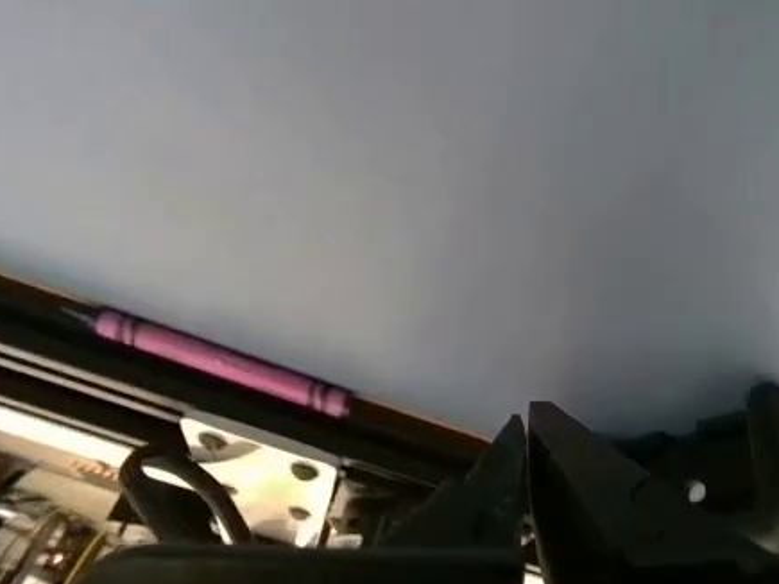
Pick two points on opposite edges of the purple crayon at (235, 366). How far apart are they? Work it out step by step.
True size ≈ 8.3 cm
Endpoints: (85, 315), (349, 406)
Apparent size = √((349 − 85)² + (406 − 315)²) = 279 px
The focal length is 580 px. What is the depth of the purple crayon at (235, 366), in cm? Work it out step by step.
Distance from the camera = focal length × true size ÷ apparent size = 580 × 8.3 ÷ 279 = 17.3 cm
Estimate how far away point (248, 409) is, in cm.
17.6
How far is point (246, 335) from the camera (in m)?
0.169
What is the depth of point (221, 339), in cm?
17.4
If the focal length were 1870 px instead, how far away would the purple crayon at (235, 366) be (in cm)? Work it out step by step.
Distance from the camera = focal length × true size ÷ apparent size = 1870 × 8.3 ÷ 279 = 55.6 cm
